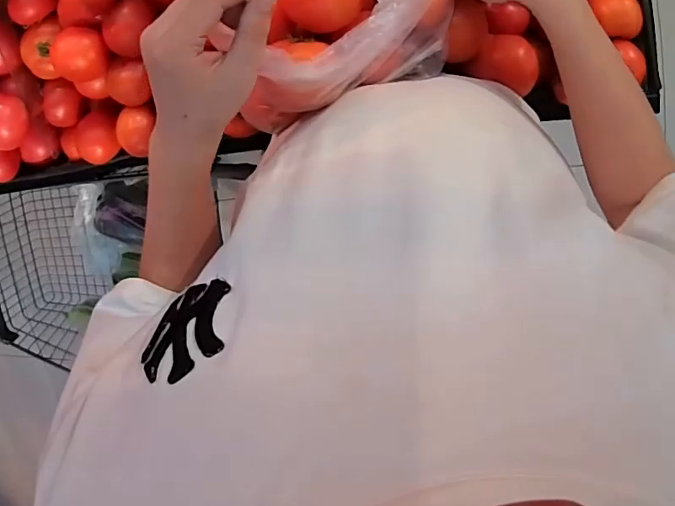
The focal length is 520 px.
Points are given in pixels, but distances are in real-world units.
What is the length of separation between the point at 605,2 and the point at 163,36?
469 millimetres

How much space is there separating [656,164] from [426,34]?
0.235 meters

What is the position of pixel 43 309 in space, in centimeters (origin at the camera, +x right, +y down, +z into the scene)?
(-76.7, 16.5, 120.1)

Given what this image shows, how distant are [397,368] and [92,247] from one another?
3.907 ft

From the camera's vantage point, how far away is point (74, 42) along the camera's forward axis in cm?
45.7

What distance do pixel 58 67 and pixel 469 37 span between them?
1.366 ft

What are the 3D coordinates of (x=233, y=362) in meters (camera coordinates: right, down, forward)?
(-0.048, 0.052, 0.237)

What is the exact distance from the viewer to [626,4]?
0.462 meters

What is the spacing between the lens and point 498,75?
0.484m

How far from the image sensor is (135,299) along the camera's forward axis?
39.0 centimetres

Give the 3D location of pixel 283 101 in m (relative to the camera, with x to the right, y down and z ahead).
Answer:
(-0.041, -0.115, 0.383)

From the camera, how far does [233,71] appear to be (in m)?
0.297

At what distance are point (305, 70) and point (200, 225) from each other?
0.133 metres

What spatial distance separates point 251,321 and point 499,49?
1.254 ft

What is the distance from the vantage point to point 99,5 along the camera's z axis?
431 millimetres

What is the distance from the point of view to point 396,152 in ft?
1.099

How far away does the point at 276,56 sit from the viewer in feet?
1.105

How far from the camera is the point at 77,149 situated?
0.567m
